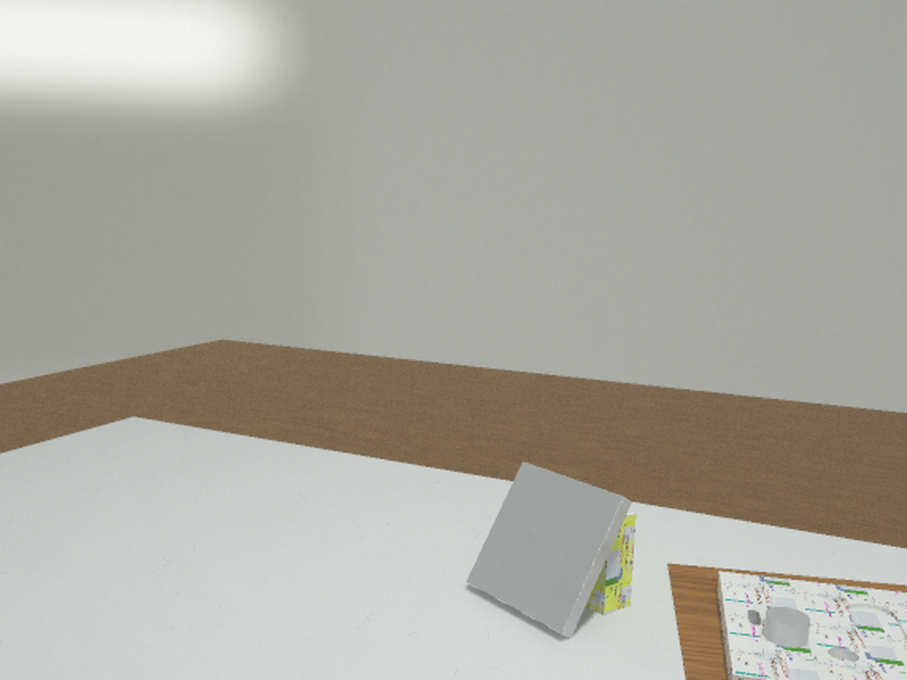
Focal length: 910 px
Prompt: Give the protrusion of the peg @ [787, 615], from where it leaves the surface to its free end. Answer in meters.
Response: 0.019

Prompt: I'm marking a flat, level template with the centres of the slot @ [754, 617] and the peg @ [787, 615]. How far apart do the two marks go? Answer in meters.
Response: 0.039

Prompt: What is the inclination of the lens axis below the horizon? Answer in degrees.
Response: 9

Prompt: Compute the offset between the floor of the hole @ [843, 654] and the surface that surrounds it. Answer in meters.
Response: 0.009

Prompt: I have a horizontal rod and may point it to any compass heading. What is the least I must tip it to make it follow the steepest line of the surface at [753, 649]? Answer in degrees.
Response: 0

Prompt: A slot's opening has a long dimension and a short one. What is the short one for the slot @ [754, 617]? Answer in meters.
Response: 0.010

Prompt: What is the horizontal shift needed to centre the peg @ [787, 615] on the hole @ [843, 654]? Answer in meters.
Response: 0.044

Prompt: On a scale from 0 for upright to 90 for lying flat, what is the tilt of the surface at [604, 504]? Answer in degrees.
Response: 32

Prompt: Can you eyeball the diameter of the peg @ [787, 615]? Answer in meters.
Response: 0.034

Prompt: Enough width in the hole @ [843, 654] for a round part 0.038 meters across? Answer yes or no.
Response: No

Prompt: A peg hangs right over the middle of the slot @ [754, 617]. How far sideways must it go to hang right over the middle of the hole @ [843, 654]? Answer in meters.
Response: 0.079

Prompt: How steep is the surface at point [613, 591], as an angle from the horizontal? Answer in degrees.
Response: 90

